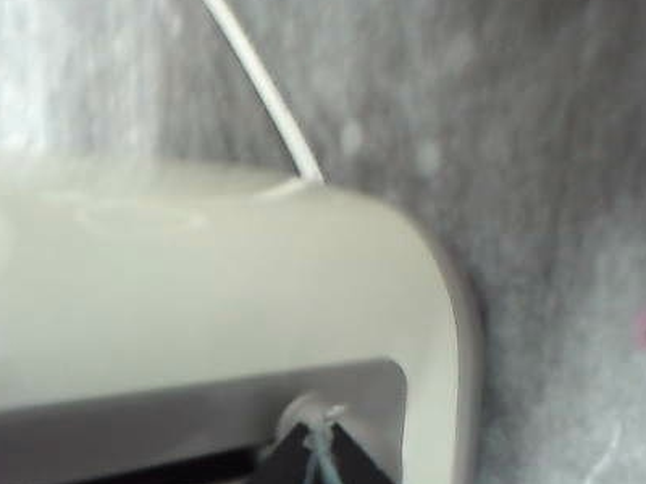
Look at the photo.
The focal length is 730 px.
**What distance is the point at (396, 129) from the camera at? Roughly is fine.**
About 24 cm.

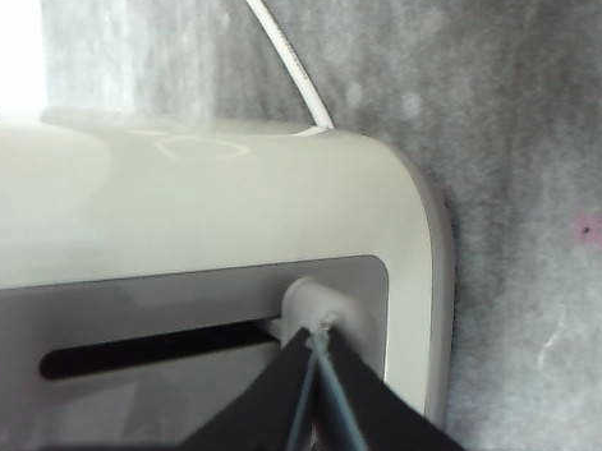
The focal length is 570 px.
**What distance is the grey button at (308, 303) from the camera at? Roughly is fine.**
About 15 cm.

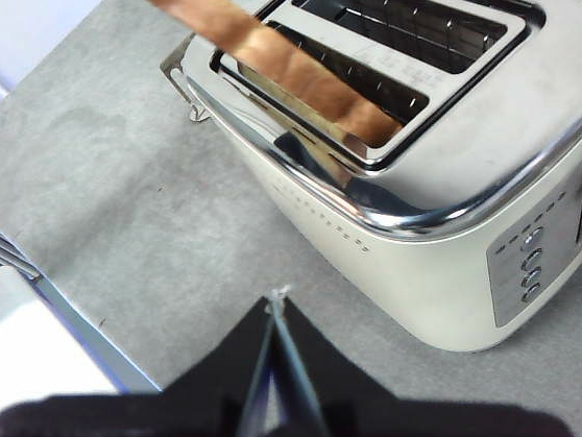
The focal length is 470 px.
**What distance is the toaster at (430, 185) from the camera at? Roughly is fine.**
About 20 cm.

